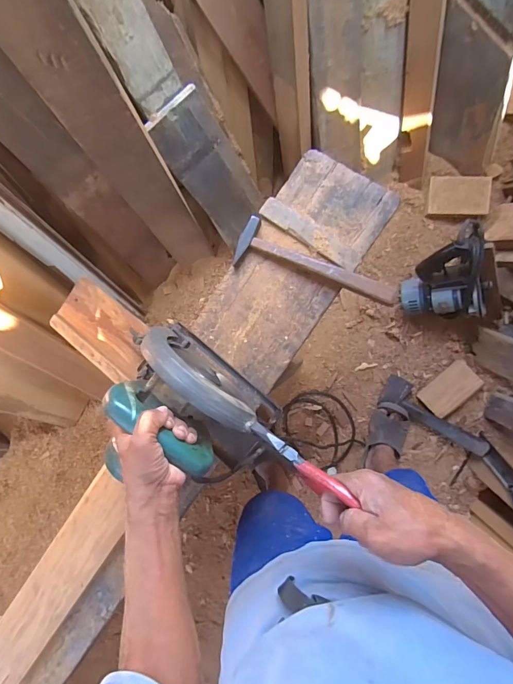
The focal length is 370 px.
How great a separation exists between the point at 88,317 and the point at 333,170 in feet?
1.690

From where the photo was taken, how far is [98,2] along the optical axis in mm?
585

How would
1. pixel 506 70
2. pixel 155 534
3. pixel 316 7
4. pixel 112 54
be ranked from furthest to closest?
pixel 506 70 → pixel 316 7 → pixel 112 54 → pixel 155 534

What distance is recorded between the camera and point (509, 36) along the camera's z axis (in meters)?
0.802

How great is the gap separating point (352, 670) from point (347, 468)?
975 millimetres

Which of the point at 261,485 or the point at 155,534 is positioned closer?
the point at 155,534

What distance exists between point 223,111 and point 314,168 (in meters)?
0.367

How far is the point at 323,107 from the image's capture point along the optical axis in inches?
33.97

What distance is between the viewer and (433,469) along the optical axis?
121.0cm

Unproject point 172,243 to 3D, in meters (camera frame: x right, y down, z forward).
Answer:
(-0.235, -0.271, 1.024)

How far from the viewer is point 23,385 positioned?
2.948ft

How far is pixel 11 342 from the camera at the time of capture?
0.819m

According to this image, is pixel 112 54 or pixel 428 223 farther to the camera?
pixel 428 223

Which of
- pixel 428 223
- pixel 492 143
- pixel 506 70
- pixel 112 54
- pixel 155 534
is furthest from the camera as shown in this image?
pixel 428 223

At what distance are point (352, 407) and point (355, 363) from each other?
0.145 meters

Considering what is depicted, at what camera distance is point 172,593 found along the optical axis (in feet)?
1.223

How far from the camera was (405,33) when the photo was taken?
81.9cm

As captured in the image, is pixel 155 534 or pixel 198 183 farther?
pixel 198 183

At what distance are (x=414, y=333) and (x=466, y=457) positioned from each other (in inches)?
16.49

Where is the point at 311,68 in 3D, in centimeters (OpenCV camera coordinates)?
(11.2, -56.0, 79.4)

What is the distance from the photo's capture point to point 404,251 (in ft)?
3.768

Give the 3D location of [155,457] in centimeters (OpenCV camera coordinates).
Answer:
(-11.2, 12.8, 39.8)

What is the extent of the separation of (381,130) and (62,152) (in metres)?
0.764
